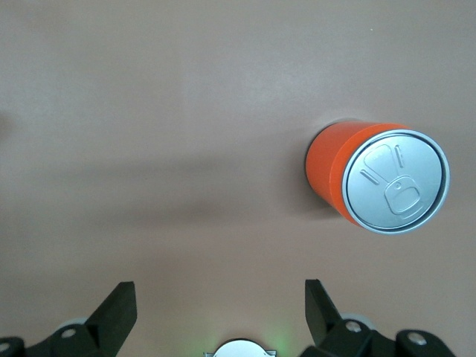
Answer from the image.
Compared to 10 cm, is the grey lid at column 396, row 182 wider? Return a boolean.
true

